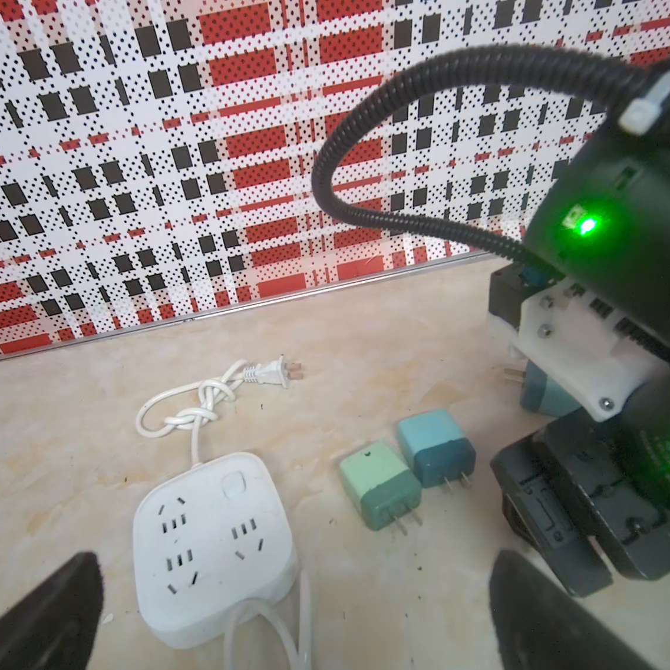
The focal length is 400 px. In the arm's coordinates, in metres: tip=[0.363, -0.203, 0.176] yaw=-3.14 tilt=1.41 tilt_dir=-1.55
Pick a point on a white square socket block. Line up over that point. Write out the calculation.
White square socket block: pixel (213, 541)
Going straight down, the gripper lands: below the image
Offset right in the image ≈ -0.070 m
Offset up in the image ≈ 0.092 m
Image right, in the arm's axes = (cos(yaw), sin(yaw)) = (cos(-3.14), sin(-3.14)) = (-1.000, -0.002)
Image up, in the arm's axes = (-sin(yaw), cos(yaw)) = (0.002, -1.000)
Move = offset right × image right + offset up × image up = -0.070 × (-1.000, -0.002) + 0.092 × (0.002, -1.000) = (0.070, -0.092) m
Target = tip + move = (0.363, -0.203) + (0.070, -0.092) = (0.433, -0.295) m
Distance to move = √(0.070² + (-0.092)²) = 0.116 m
Lined up before the move (within 0.02 m)? 0.116 ≥ 0.02, so no
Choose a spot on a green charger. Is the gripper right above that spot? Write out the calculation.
Green charger: pixel (382, 487)
Going straight down, the gripper lands: below the image
Offset right in the image ≈ 0.041 m
Offset up in the image ≈ 0.118 m
Image right, in the arm's axes = (cos(yaw), sin(yaw)) = (cos(-3.14), sin(-3.14)) = (-1.000, -0.002)
Image up, in the arm's axes = (-sin(yaw), cos(yaw)) = (0.002, -1.000)
Move = offset right × image right + offset up × image up = 0.041 × (-1.000, -0.002) + 0.118 × (0.002, -1.000) = (-0.041, -0.118) m
Target = tip + move = (0.363, -0.203) + (-0.041, -0.118) = (0.322, -0.321) m
Distance to move = √((-0.041)² + (-0.118)²) = 0.125 m
Lined up (within 0.02 m)? 0.125 ≥ 0.02, so no
